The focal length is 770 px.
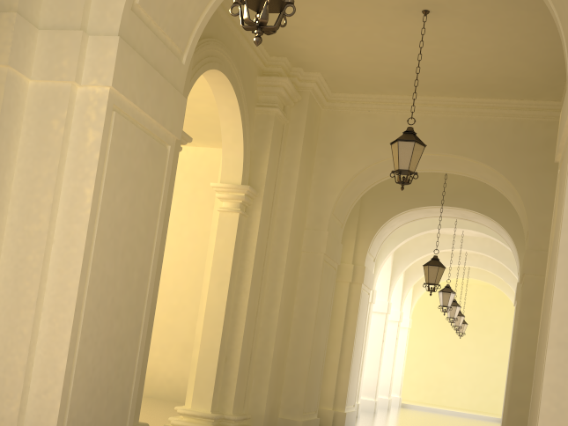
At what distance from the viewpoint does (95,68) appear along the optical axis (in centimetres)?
652

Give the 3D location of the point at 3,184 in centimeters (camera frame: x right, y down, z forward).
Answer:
(-229, -23, 631)

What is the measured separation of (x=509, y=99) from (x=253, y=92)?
455 cm

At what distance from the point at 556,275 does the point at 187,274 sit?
1540cm

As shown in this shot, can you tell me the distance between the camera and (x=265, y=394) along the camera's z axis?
43.3 ft

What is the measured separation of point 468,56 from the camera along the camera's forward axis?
12.5 meters

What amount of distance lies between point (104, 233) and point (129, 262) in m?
0.57

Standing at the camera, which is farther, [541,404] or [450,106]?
[450,106]

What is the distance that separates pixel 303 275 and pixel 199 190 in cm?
665

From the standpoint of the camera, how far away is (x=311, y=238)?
14.6 m

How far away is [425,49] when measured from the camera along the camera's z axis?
1244 cm

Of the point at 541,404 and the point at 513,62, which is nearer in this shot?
the point at 541,404

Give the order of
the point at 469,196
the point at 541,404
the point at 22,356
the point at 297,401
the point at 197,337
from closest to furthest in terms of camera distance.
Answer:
the point at 541,404
the point at 22,356
the point at 197,337
the point at 297,401
the point at 469,196

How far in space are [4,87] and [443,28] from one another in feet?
23.7

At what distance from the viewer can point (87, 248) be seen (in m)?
6.29

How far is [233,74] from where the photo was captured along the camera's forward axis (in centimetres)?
1221

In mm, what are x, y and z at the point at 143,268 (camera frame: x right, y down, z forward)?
(-1340, 523, 7285)

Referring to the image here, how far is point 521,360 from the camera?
13.2 m

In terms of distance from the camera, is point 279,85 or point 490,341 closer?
point 279,85

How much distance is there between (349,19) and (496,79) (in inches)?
119

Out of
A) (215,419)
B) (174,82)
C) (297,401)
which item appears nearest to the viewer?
(174,82)

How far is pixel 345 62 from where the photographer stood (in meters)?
13.4

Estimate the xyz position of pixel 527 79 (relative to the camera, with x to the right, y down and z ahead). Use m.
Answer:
(3.98, -2.15, 13.05)
